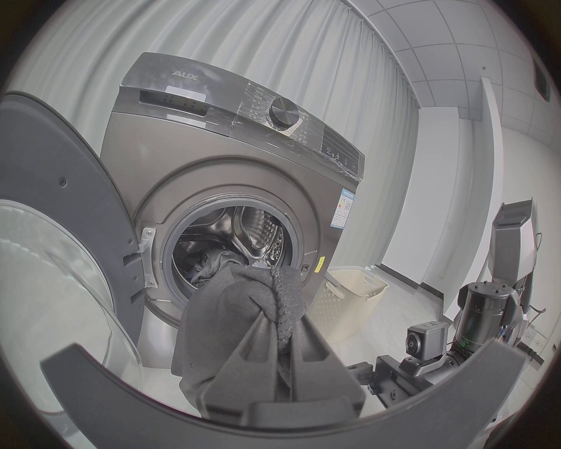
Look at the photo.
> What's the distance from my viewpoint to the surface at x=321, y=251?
43.5 cm
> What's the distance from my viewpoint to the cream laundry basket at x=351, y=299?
59.0 cm
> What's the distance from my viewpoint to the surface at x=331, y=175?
35.8 cm
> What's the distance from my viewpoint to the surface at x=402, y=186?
173.8 cm
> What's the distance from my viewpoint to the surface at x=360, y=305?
60.4 cm
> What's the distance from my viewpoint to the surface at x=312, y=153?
30.8 cm
